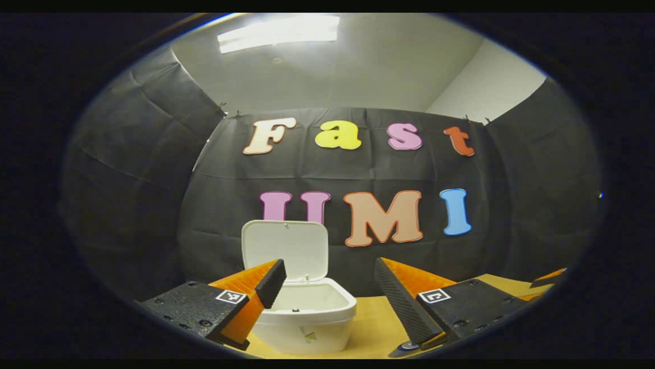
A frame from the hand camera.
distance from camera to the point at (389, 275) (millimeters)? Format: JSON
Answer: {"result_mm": 106}
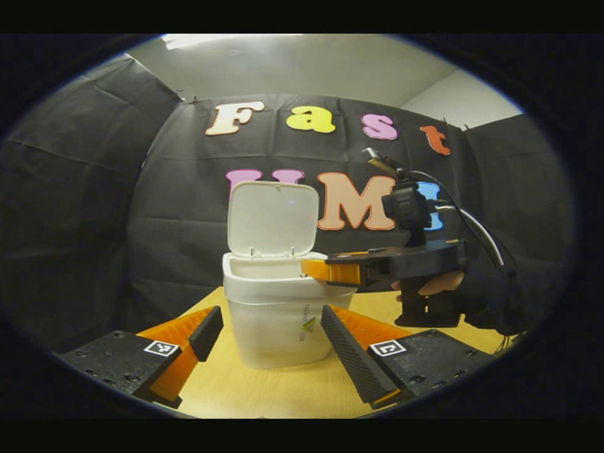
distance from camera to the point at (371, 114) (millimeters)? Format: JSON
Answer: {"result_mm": 878}
